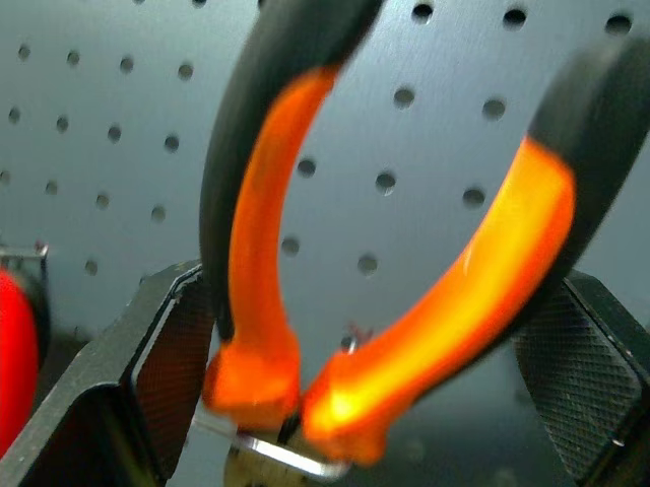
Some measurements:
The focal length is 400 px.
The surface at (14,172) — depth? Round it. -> 15cm
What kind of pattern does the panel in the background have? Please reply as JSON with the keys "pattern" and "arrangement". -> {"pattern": "round holes", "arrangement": "regular rows"}
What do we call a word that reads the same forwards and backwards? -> It is called a palindrome.
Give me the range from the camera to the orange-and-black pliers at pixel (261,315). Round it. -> 6cm
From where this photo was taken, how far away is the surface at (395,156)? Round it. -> 12cm
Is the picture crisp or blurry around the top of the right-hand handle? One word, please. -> Blurry
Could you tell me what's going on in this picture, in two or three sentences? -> A hand tool with two curved, two-tone handles hangs in front of a grey panel, between the dark jaws of a gripper. Metal hardware shows beneath the handles, and part of a red object is visible at the left edge.
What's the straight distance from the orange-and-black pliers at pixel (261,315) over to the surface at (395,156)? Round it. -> 7cm
